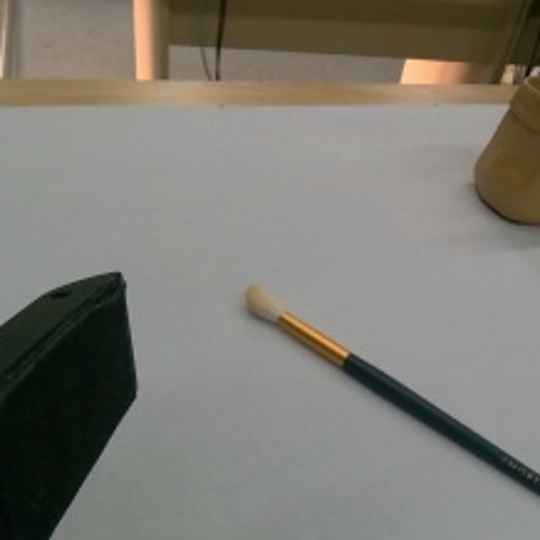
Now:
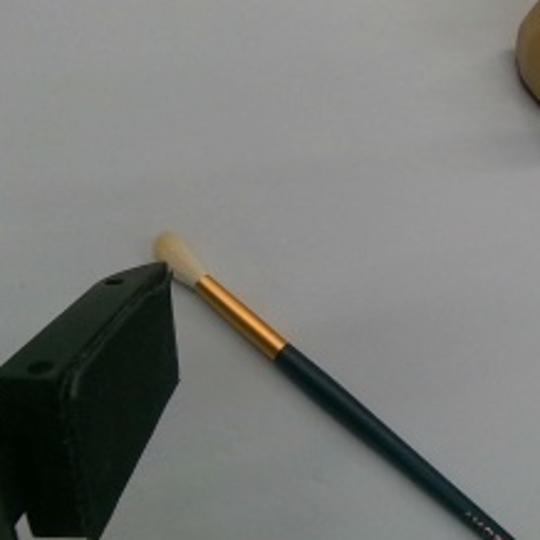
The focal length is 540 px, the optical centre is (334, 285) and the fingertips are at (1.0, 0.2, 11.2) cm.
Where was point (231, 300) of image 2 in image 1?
[307, 328]
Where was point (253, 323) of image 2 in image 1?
[324, 341]
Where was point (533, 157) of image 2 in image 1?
[502, 246]
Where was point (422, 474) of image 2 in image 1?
[465, 435]
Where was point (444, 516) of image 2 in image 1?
[486, 466]
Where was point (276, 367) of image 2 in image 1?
[344, 372]
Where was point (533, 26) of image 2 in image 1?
[485, 163]
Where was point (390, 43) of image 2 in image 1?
[384, 179]
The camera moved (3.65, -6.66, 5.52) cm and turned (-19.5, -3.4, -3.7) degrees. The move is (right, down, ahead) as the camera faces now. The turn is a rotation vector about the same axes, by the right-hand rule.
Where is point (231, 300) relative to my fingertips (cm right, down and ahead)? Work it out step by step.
Same point in image 1: (307, 328)
Lens distortion: small
With the camera's turn undone = (307, 328) rotated by (19.5, 3.4, 3.7) degrees = (342, 140)
Disparity in y = 140 - 300 = -160 px
Pixels from centre = 140 - 285 = -145 px
Depth = (focal length * move down - pixels from centre * move ahead) / disparity = (540 * (-6.66) - (-145) * 5.52) / (-160) = (-3596.4 - (-800.4)) / (-160) = -2796 / (-160) = 17.5 cm
Right of the camera = (x - centre x) * depth / focal length = (231 - 334) * 17.5 / 540 = -3.3 cm
Down from the camera = (y - centre y) * depth / focal length = (300 - 285) * 17.5 / 540 = 0.5 cm
Offset = (right, down, depth) - fingertips = (-3.3, 0.5, 17.5) - (1.0, 0.2, 11.2) = (-4.3, 0.3, 6.3) cm
Between the fingers? no
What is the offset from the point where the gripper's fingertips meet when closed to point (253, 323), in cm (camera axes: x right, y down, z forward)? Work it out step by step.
Same point in image 1: (324, 341)
Lens distortion: small
With the camera's turn undone = (324, 341) rotated by (19.5, 3.4, 3.7) degrees = (359, 155)
Disparity in y = 155 - 323 = -168 px
Pixels from centre = 155 - 285 = -130 px
Depth = (focal length * move down - pixels from centre * move ahead) / disparity = (540 * (-6.66) - (-130) * 5.52) / (-168) = (-3596.4 - (-717.6)) / (-168) = -2878.8 / (-168) = 17.1 cm
Right of the camera = (x - centre x) * depth / focal length = (253 - 334) * 17.1 / 540 = -2.6 cm
Down from the camera = (y - centre y) * depth / focal length = (323 - 285) * 17.1 / 540 = 1.2 cm
Offset = (right, down, depth) - fingertips = (-2.6, 1.2, 17.1) - (1.0, 0.2, 11.2) = (-3.6, 1.0, 5.9) cm
Between the fingers? no
